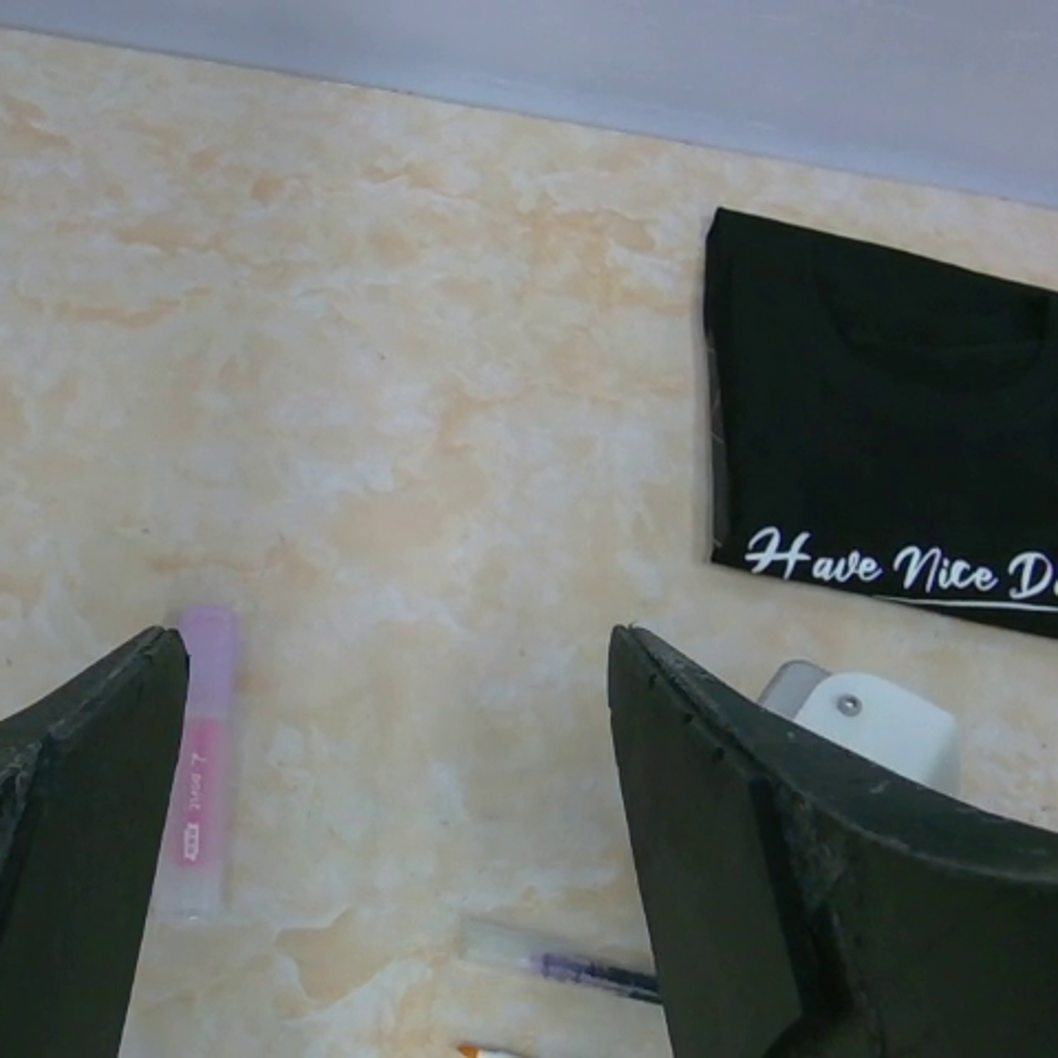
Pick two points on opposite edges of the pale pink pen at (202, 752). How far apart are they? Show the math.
Actual size ≈ 11.8 cm
Edge pixels: (188, 918), (215, 606)
Apparent size = √((215 - 188)² + (918 - 606)²) = 313 px
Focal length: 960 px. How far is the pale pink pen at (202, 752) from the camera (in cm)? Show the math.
Distance = focal length × actual size / apparent size = 960 × 11.8 / 313 = 36.2 cm
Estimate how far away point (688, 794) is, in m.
0.107
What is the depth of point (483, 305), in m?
0.493
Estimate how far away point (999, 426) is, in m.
0.473
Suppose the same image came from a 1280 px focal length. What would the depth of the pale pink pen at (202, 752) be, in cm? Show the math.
Distance = focal length × actual size / apparent size = 1280 × 11.8 / 313 = 48.3 cm
